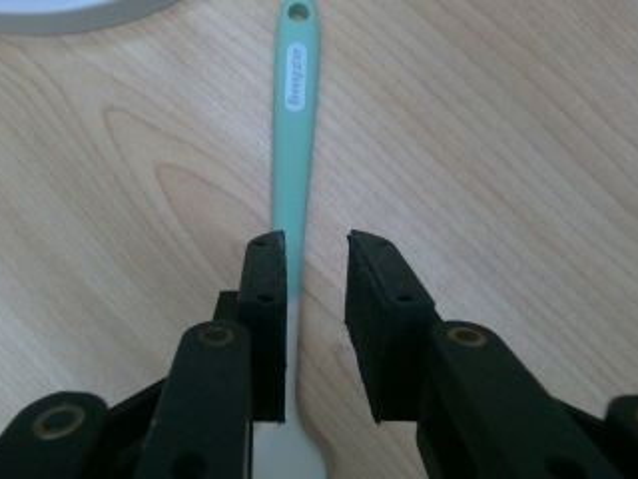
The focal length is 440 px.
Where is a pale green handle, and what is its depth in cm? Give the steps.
Location: (298, 46)
Endpoints: (274, 147), (311, 149)
Size in pixels = sqrt((311 - 274)^2 + (149 - 147)^2) = 37 px
Physical size ≈ 1.3 cm
Distance from the camera = focal length * physical size / size in pixels = 440 * 1.3 / 37 = 15.5 cm
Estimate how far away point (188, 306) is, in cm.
15.1
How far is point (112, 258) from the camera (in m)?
0.152
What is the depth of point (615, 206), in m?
0.155
